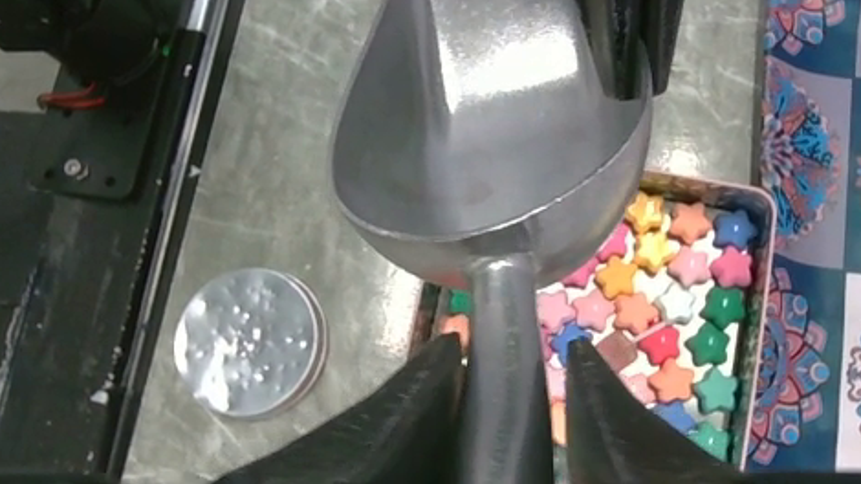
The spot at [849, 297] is 0 centimetres above the tabletop.
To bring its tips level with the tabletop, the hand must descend 25 centimetres.
